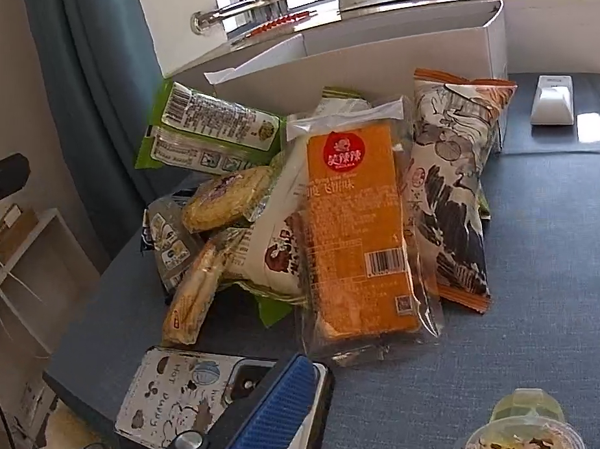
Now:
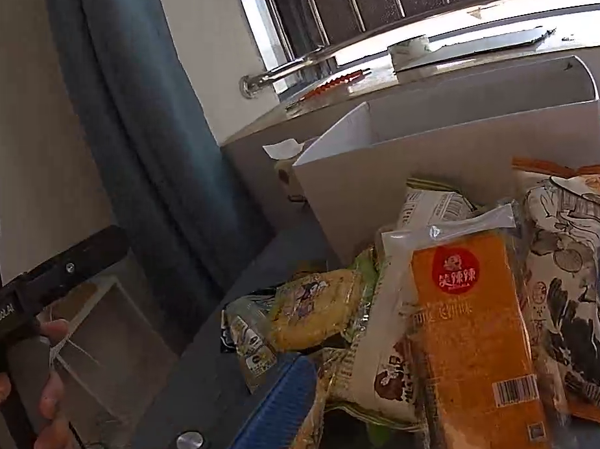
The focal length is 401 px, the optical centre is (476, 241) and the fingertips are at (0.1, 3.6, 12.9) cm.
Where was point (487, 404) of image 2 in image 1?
[359, 273]
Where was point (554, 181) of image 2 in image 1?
[447, 86]
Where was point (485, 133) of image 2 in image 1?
[395, 49]
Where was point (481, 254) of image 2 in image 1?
[368, 138]
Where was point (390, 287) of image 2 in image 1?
[290, 172]
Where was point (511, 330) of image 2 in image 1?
[386, 206]
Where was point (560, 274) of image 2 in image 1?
[439, 162]
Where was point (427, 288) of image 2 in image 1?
[317, 167]
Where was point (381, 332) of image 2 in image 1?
[276, 210]
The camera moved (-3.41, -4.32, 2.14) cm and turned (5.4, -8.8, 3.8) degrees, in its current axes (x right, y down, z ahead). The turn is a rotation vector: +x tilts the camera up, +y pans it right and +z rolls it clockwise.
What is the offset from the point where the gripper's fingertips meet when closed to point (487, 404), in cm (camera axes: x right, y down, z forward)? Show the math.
Same point in image 1: (359, 273)
Lens distortion: too large to triangulate
Depth by eye ~ 19.3 cm
Right of the camera ~ 0.6 cm
Down from the camera ~ 8.3 cm
From the fingertips = (right, down, depth) - fingertips = (0.6, 8.3, 19.3) - (0.1, 3.6, 12.9) = (0.5, 4.7, 6.4) cm
Would the fingertips close on that exact spot? no
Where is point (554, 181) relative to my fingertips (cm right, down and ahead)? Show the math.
Same point in image 1: (447, 86)
Lens distortion: too large to triangulate
Depth by eye ~ 24.6 cm
Right of the camera ~ 4.9 cm
Down from the camera ~ -3.8 cm
From the fingertips = (right, down, depth) - fingertips = (4.9, -3.8, 24.6) - (0.1, 3.6, 12.9) = (4.8, -7.4, 11.7) cm
Would the fingertips close on that exact spot? no
